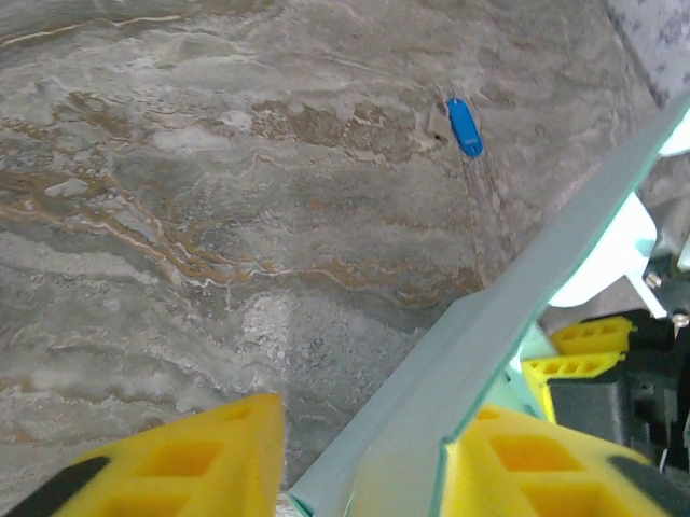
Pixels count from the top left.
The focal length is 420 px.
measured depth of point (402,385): 23cm
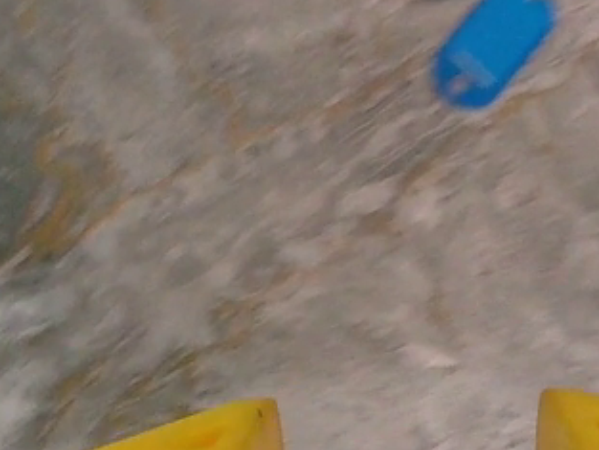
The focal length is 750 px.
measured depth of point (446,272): 20cm
